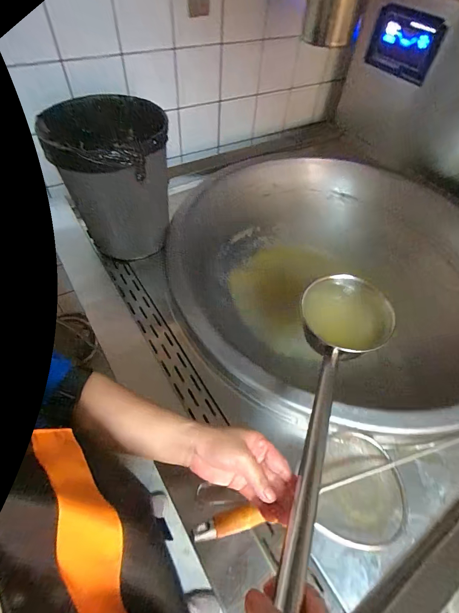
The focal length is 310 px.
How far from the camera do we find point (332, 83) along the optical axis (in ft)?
3.592

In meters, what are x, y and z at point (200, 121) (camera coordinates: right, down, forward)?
(-0.098, -0.619, 1.041)

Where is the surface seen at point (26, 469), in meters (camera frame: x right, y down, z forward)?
(-0.132, 0.106, 0.202)

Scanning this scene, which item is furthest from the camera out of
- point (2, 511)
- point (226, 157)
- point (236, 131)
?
point (236, 131)

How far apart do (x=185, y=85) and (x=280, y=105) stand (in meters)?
0.407

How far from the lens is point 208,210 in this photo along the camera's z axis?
932mm

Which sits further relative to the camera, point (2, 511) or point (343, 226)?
point (343, 226)

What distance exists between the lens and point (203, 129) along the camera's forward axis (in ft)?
3.541

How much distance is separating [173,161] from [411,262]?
0.824 meters

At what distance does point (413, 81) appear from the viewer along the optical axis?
1042 millimetres

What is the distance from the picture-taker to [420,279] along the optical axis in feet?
3.177

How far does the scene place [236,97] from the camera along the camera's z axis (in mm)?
976

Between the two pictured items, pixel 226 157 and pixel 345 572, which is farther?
pixel 226 157

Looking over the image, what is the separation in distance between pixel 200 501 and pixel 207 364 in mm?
243

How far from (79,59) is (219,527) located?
3.109ft

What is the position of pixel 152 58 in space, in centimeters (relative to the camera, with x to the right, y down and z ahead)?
(-19.5, -62.7, 78.6)

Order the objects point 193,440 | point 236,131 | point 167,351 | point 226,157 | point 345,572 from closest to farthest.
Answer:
point 193,440 < point 345,572 < point 167,351 < point 226,157 < point 236,131

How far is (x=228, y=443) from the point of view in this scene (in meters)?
0.330

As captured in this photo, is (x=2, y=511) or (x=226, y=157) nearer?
(x=2, y=511)

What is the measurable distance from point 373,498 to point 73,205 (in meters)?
0.877

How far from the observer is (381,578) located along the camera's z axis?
1.457 feet

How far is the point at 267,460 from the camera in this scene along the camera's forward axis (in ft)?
1.145

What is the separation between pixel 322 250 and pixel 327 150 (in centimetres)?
37.2
